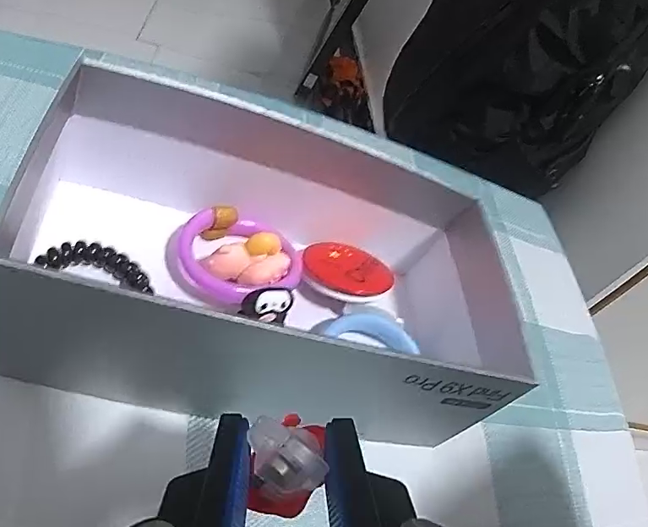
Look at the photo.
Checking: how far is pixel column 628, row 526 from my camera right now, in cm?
about 24.3 cm

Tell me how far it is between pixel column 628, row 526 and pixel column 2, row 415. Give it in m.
about 0.323 m

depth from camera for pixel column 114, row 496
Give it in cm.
about 14.0 cm

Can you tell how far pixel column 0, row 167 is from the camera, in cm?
about 19.0 cm

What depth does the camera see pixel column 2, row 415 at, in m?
about 0.137 m

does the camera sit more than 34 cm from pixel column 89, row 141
no

